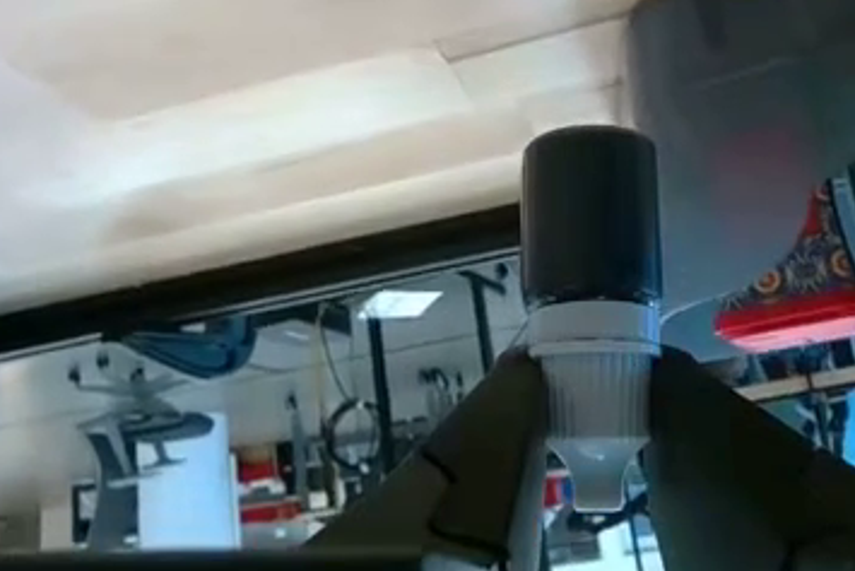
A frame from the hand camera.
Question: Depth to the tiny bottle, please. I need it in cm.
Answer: About 9.9 cm from the camera.

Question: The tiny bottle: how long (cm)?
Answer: It comes to about 5.0 cm.

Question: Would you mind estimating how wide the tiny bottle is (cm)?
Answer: roughly 1.7 cm

